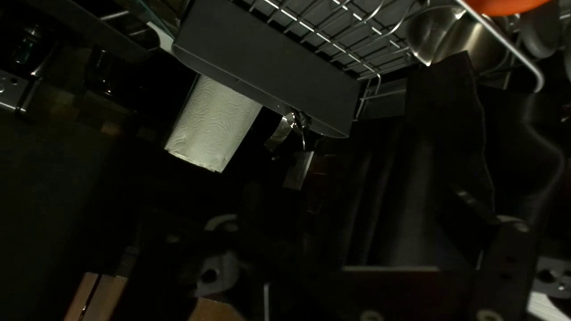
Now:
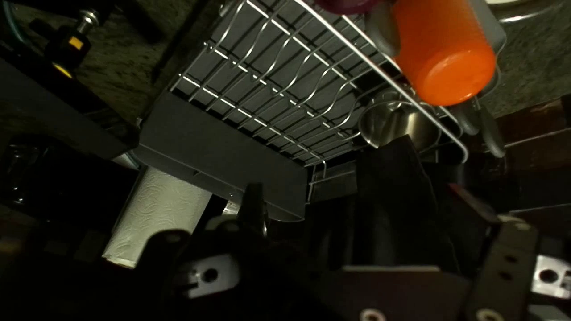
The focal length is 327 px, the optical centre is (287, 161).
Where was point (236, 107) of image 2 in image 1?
[280, 7]
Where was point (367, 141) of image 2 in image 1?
[415, 55]
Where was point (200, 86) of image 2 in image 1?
out of view
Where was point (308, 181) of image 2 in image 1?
[359, 96]
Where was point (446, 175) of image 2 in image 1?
[511, 106]
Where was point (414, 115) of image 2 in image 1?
[479, 25]
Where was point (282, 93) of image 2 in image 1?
out of view
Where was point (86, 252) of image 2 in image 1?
hidden
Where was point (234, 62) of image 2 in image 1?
out of view
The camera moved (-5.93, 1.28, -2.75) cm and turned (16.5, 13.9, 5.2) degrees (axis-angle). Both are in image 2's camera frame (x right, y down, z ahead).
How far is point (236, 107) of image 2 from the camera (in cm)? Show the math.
In image 1: (280, 7)
Lens distortion: small
Without the rotation = (280, 7) rotated by (-16.5, -13.9, -5.2) degrees = (193, 112)
Disparity in x = 193 - 236 = -43 px
Pixels from centre = 193 - 287 = -94 px
Depth = (focal length * move right - pixels from centre * move ahead) / disparity = (327 * (-5.93) - (-94) * (-2.75)) / (-43) = (-1939.11 - 258.5) / (-43) = -2197.61 / (-43) = 51.1 cm
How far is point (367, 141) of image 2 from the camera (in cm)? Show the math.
In image 1: (415, 55)
Lens distortion: small
Without the rotation = (415, 55) rotated by (-16.5, -13.9, -5.2) degrees = (321, 150)
Disparity in x = 321 - 367 = -46 px
Pixels from centre = 321 - 287 = 34 px
Depth = (focal length * move right - pixels from centre * move ahead) / disparity = (327 * (-5.93) - 34 * (-2.75)) / (-46) = (-1939.11 - (-93.5)) / (-46) = -1845.61 / (-46) = 40.1 cm
